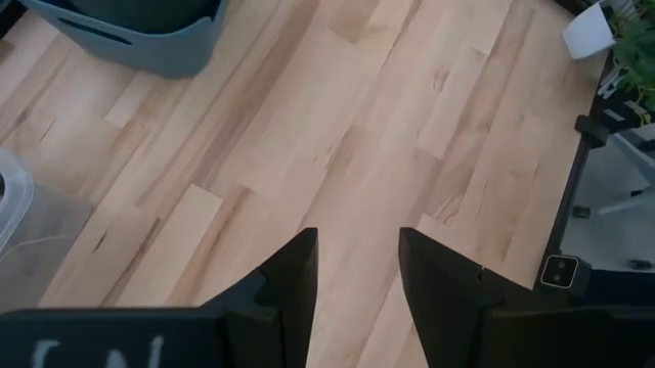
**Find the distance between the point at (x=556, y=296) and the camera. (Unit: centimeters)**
Roughly 43.0 cm

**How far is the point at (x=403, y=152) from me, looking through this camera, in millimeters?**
Roughly 446 mm

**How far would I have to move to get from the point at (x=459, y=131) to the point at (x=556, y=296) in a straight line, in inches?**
Roughly 10.0 in

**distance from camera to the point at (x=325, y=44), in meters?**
Roughly 0.446 m

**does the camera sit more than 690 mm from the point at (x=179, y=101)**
Nope

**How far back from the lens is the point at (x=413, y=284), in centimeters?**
Roughly 9.1 cm

